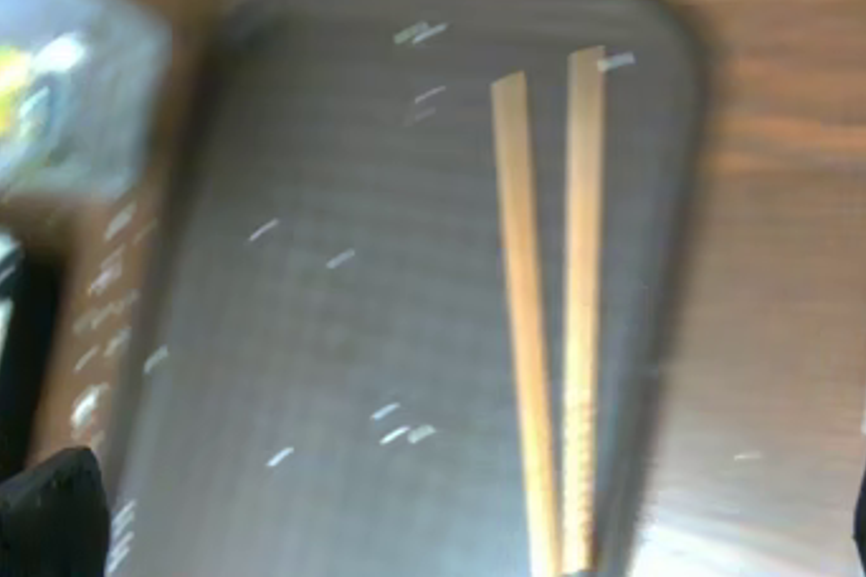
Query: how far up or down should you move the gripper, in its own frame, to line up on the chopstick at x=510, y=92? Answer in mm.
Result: down by 45 millimetres
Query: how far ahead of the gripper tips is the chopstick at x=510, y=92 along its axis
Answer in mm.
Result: about 330 millimetres
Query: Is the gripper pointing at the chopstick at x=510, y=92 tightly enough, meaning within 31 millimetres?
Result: nope
